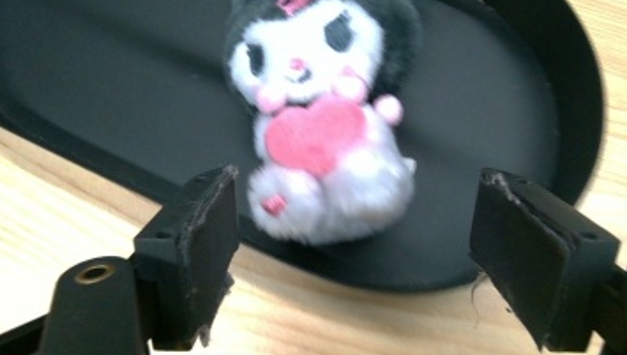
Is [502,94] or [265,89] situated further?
[502,94]

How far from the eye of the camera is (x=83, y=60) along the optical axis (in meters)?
0.189

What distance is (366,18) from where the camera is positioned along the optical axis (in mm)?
136

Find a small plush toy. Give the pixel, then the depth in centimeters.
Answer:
[317, 117], 12.2 centimeters

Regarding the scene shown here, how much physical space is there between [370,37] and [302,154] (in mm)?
50

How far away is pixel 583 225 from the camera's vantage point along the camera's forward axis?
0.069 meters

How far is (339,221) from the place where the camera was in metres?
0.118

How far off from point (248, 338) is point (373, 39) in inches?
4.81

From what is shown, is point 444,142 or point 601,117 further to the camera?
point 444,142

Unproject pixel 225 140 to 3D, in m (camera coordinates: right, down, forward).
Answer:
(-0.039, -0.017, 0.173)

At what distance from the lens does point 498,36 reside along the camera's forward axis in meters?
0.179

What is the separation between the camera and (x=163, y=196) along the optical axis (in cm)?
16.6

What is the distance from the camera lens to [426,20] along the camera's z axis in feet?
0.605

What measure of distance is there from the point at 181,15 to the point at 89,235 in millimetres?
113

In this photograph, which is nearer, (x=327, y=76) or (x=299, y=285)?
(x=327, y=76)

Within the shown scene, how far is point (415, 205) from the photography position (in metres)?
0.161

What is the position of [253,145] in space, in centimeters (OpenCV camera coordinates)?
(-2.6, -1.4, 17.2)

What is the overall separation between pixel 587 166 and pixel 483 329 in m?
0.072
